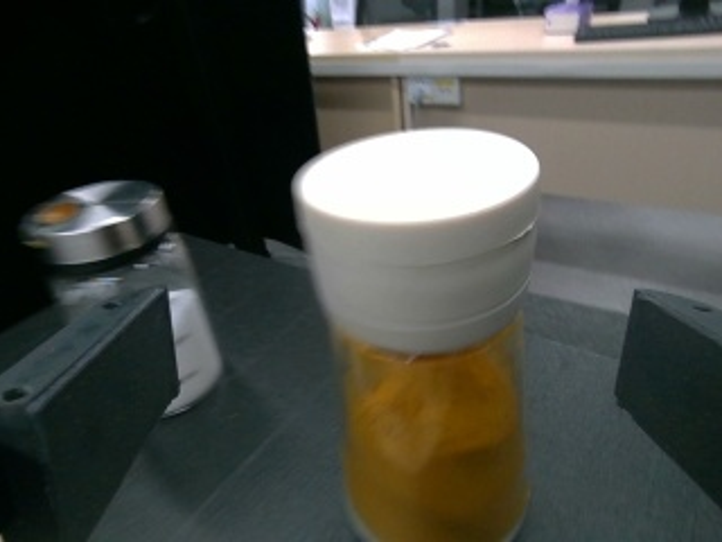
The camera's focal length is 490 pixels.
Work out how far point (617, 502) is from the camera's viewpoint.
31.4 cm.

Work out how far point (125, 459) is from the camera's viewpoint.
7.8 cm.

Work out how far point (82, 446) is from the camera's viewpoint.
6.7 cm.

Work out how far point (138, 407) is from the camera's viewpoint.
8.1 cm.

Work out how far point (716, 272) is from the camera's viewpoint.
165.1 cm.

